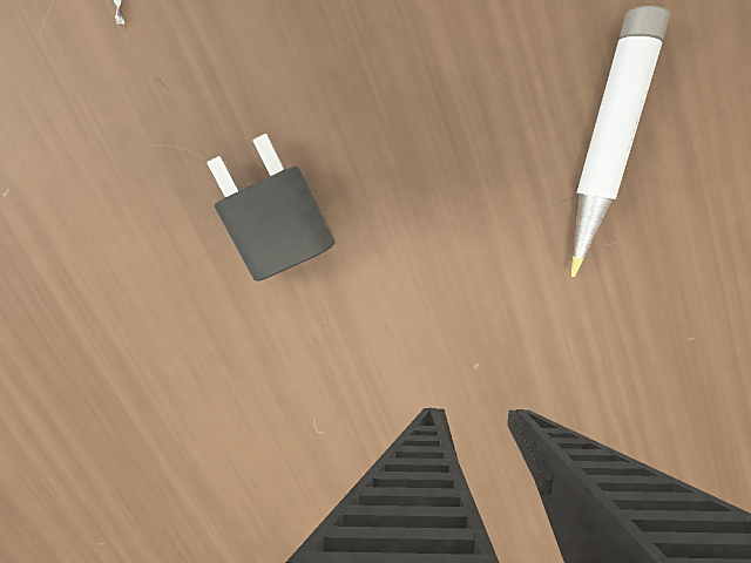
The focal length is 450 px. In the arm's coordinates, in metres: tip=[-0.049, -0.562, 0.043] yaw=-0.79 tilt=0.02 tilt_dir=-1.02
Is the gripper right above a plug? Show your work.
Plug: pixel (271, 215)
Spot straight below the gripper: (421, 284)
Offset right in the picture ≈ -0.067 m
Offset up in the picture ≈ 0.036 m
Picture right, in the arm's axes = (cos(yaw), sin(yaw)) = (cos(-0.79), sin(-0.79)) = (0.704, -0.710)
Picture up, in the arm's axes = (-sin(yaw), cos(yaw)) = (0.710, 0.704)
Move = offset right * picture right + offset up * picture up = -0.067 * (0.704, -0.710) + 0.036 * (0.710, 0.704) = (-0.022, 0.073) m
New position = tip + move = (-0.049, -0.562) + (-0.022, 0.073) = (-0.071, -0.489) m
Length of the move = sqrt((-0.022)^2 + 0.073^2) = 0.076 m
Lined up (within 0.02 m)? 0.076 >= 0.02, so no
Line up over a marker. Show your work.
Marker: pixel (617, 121)
Spot straight below the gripper: (421, 284)
Offset right in the picture ≈ 0.077 m
Offset up in the picture ≈ 0.076 m
Picture right, in the arm's axes = (cos(yaw), sin(yaw)) = (cos(-0.79), sin(-0.79)) = (0.704, -0.710)
Picture up, in the arm's axes = (-sin(yaw), cos(yaw)) = (0.710, 0.704)
Move = offset right * picture right + offset up * picture up = 0.077 * (0.704, -0.710) + 0.076 * (0.710, 0.704) = (0.108, -0.001) m
New position = tip + move = (-0.049, -0.562) + (0.108, -0.001) = (0.059, -0.563) m
Length of the move = sqrt(0.108^2 + (-0.001)^2) = 0.108 m
Lined up before the move (within 0.02 m)? 0.108 >= 0.02, so no
